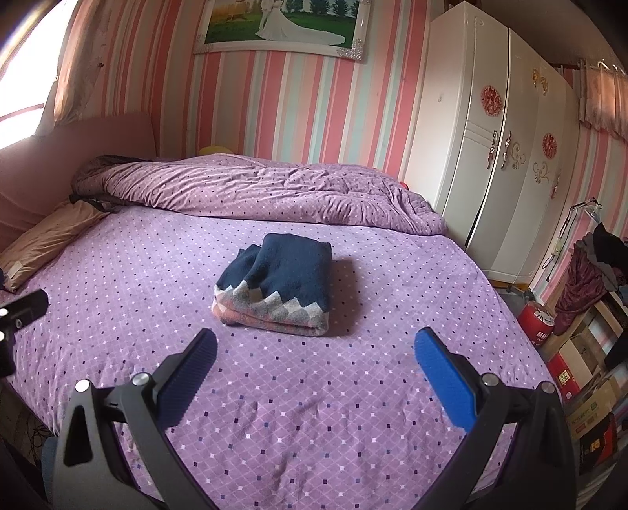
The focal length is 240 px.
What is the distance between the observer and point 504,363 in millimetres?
448

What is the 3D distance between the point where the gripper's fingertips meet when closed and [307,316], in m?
0.38

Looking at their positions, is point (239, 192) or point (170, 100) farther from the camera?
point (170, 100)

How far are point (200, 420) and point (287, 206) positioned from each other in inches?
33.49

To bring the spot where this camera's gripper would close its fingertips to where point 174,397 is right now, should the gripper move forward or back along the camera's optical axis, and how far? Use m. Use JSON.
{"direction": "back", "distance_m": 0.063}

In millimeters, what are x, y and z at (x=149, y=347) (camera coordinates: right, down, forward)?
(-346, 189, 396)

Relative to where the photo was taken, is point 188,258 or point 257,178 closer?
point 188,258

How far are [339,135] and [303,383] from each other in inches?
69.13

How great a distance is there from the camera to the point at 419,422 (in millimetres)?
332

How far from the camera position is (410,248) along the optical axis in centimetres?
97.1

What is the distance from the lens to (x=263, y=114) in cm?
159.1

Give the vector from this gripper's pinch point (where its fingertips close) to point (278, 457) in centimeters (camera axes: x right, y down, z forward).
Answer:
(-5.7, 27.5, 15.1)

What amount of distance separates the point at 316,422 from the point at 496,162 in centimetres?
171.2

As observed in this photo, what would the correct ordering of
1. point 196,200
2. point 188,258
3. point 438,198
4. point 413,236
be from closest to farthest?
point 188,258 < point 196,200 < point 413,236 < point 438,198

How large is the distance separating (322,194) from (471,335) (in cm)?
82.9

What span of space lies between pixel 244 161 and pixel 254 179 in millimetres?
291

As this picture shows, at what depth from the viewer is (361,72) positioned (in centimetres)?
141.0

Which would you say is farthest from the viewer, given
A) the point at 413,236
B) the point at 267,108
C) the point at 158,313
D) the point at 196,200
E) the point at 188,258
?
the point at 267,108

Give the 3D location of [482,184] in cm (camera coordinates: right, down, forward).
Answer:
(111.8, -48.6, 127.4)

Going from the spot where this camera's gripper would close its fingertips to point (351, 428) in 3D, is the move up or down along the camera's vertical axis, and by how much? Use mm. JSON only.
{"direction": "down", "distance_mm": 250}

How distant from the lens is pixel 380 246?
0.93m

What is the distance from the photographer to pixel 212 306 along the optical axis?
1.710 ft

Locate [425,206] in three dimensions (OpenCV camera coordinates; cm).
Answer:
(64.7, -29.7, 128.4)

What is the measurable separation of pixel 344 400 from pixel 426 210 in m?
1.18

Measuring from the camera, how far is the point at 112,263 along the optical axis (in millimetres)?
595

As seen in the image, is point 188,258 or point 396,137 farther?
point 396,137

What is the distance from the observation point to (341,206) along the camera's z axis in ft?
3.43
